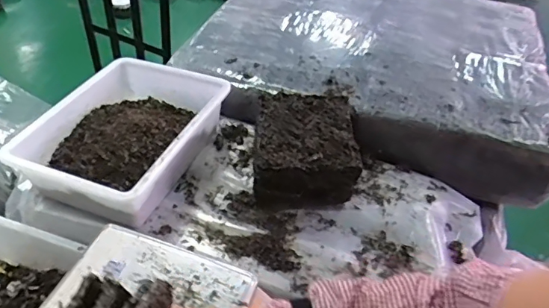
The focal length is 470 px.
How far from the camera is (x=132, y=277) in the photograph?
2.007 ft

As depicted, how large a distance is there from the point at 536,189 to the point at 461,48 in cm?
38.9

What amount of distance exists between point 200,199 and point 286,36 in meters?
0.486

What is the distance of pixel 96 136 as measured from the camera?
844mm

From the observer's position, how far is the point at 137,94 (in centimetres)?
103.3

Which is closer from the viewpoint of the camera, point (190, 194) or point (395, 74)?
point (190, 194)

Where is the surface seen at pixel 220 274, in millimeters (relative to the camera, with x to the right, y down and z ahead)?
(-71, 158, 626)

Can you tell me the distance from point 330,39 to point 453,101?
336mm

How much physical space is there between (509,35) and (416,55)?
31.0 centimetres

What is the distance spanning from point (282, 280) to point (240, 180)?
0.228 meters

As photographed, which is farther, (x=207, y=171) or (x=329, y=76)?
(x=329, y=76)

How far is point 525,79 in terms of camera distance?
3.507 feet

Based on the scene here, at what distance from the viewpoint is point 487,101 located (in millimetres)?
984

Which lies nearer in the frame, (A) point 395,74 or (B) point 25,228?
(B) point 25,228

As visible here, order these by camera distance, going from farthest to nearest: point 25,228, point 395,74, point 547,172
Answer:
point 395,74 > point 547,172 > point 25,228

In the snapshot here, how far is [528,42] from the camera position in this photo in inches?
46.63

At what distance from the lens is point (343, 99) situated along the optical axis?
0.931m

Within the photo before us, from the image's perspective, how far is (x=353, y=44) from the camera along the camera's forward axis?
114.4cm

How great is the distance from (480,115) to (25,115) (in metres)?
1.201

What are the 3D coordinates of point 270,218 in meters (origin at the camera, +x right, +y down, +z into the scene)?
(-0.008, 0.113, 0.842)

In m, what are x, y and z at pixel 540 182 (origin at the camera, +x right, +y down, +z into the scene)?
(0.519, 0.055, 0.944)

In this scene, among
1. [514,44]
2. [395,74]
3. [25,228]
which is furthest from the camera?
[514,44]

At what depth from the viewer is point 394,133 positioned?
3.159ft
